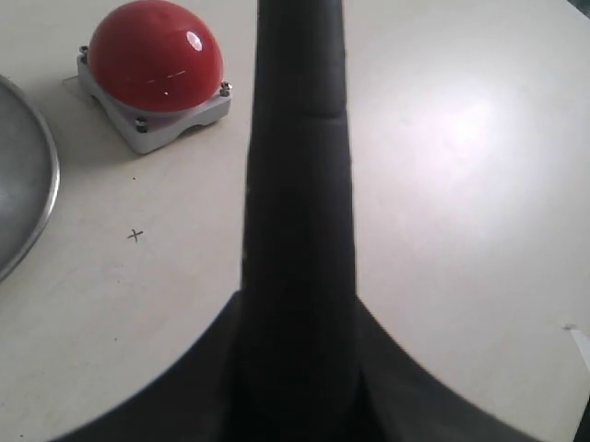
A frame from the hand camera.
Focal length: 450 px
### From where this photo was taken, how far away is the red button seen at [155, 54]? Report lengths in centimeters.
29.3cm.

### Tell which is farther away: the small pen cross seen at [135, 236] or the handle seen at [300, 185].
The small pen cross.

### how about the spot at [348, 42], is it farther than 70cm from the camera
No.

